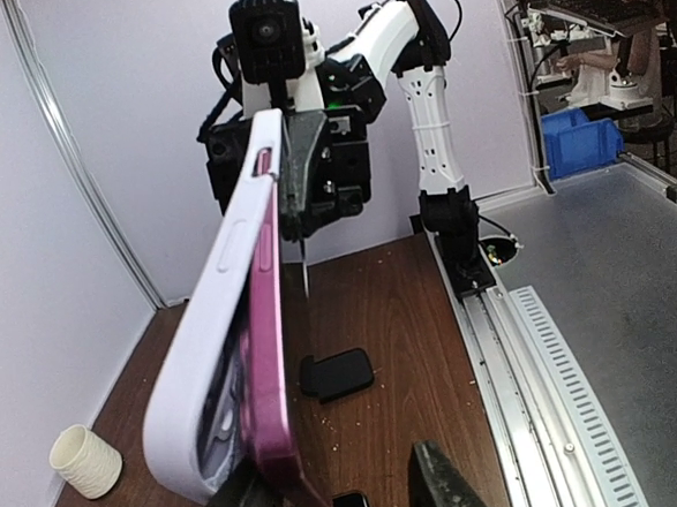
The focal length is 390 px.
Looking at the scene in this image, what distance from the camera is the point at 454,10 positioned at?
0.631 metres

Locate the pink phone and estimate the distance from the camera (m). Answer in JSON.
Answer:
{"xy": [265, 361], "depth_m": 0.073}

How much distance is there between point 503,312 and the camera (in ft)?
1.727

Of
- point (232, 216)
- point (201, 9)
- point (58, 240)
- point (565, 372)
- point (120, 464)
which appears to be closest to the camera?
point (232, 216)

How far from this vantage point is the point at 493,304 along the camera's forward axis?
0.546 meters

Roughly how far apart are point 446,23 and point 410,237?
0.449 m

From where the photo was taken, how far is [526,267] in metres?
0.588

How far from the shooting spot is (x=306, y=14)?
2.143ft

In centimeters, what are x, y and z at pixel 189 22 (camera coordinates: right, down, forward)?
(-30.3, -47.1, 65.7)

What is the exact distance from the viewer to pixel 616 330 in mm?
412

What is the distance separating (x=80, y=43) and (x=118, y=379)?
0.766m

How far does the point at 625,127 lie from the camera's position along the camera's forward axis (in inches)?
43.14

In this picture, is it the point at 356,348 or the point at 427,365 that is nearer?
the point at 427,365

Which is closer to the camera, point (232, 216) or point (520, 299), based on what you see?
point (232, 216)

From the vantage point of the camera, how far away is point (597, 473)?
28.2 centimetres

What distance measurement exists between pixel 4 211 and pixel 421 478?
0.865 metres

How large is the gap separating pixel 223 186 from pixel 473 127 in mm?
661

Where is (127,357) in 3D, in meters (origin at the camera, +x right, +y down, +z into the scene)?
(-0.505, 0.248, 0.813)
